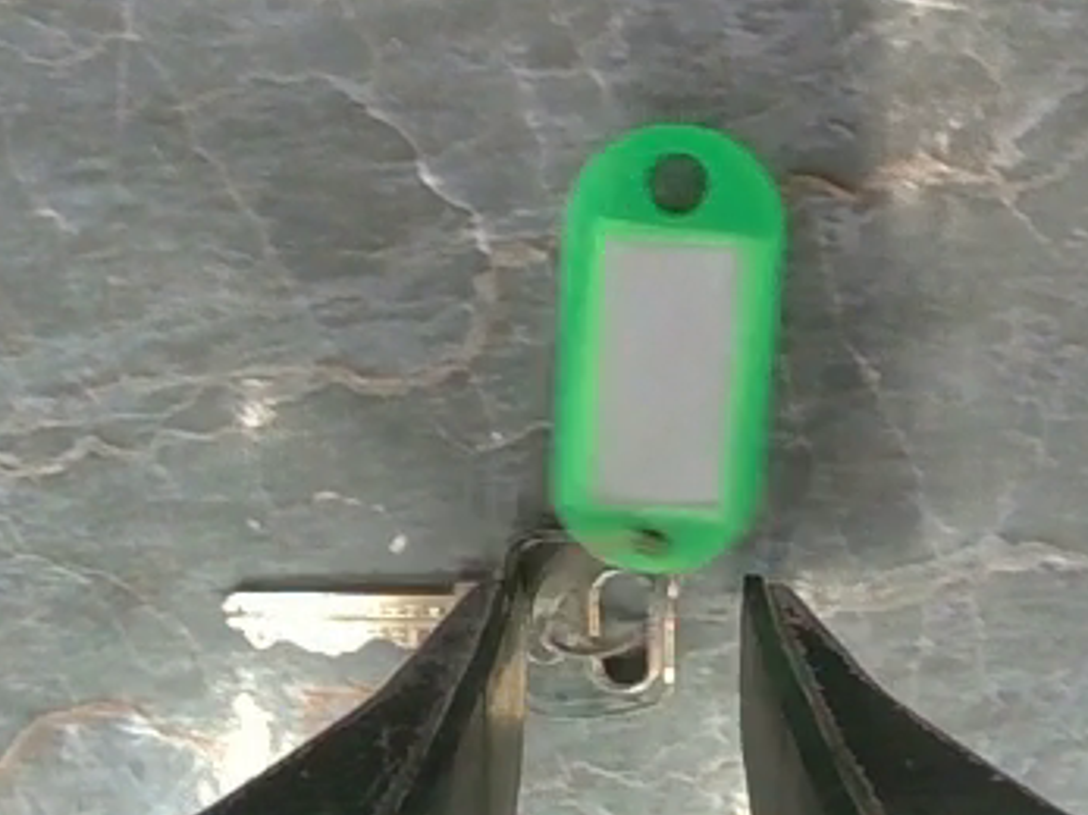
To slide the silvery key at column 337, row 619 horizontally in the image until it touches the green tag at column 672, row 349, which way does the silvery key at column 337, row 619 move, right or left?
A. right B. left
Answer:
A
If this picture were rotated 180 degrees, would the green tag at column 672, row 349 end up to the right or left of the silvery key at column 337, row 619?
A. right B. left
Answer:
B
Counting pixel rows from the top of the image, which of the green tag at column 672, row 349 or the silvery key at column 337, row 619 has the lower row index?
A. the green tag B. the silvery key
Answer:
A
